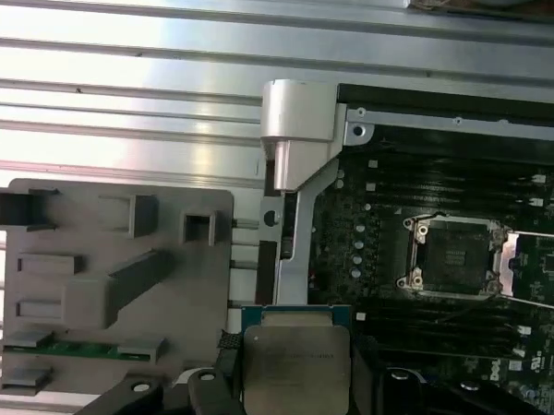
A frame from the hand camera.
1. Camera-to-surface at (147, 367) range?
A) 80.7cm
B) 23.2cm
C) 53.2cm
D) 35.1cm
D) 35.1cm
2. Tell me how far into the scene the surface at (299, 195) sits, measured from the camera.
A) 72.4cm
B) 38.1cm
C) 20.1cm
C) 20.1cm
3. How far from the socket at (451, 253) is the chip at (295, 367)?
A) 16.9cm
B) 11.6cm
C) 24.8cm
C) 24.8cm
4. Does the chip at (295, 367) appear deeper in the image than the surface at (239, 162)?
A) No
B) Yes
A) No
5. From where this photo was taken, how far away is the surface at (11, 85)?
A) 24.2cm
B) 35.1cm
B) 35.1cm
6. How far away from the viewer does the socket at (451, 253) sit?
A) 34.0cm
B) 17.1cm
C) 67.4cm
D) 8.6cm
A) 34.0cm
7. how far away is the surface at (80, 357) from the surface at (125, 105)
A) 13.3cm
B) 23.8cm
B) 23.8cm
